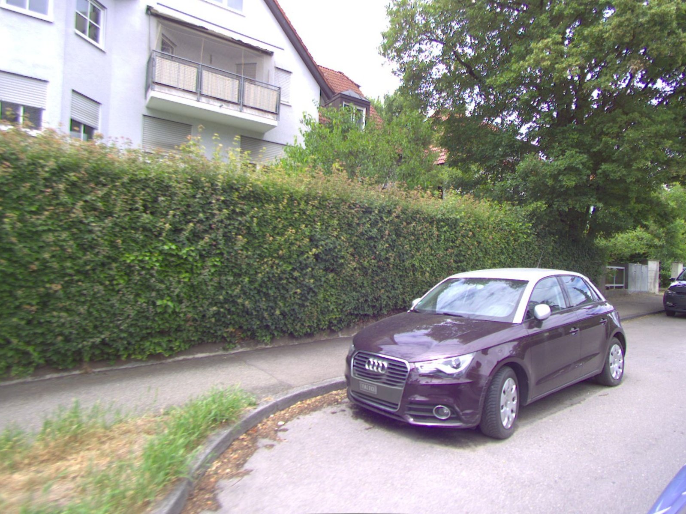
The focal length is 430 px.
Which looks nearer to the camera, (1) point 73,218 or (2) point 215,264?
(1) point 73,218

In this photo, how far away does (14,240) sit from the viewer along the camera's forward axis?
14.0ft

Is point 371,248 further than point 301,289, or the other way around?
point 371,248

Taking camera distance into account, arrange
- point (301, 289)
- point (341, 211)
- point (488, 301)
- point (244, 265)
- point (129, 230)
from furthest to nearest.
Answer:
1. point (341, 211)
2. point (301, 289)
3. point (244, 265)
4. point (488, 301)
5. point (129, 230)

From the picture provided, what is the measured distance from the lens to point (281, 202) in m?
6.25

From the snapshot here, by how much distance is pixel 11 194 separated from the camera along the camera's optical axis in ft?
14.3

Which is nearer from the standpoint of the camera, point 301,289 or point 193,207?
point 193,207

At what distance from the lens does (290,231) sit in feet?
20.3

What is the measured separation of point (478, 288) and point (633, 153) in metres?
7.43

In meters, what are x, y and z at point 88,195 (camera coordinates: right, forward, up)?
(-2.76, 4.73, 0.64)

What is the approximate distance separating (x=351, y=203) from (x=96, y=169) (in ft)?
12.2

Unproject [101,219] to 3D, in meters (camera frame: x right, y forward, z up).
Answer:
(-2.68, 4.84, 0.40)

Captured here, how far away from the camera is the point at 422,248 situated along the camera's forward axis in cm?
810

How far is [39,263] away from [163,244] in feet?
3.99

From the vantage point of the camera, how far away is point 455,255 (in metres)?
8.62

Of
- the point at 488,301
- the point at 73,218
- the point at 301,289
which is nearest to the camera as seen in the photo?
the point at 73,218

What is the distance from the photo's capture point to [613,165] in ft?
32.1

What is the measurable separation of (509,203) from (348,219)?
597 cm

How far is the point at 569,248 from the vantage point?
477 inches

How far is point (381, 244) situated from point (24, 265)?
4888 millimetres

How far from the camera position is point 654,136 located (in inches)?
375

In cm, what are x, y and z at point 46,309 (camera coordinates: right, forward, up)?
(-314, 464, -53)

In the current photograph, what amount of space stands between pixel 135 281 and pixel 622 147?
10.1m
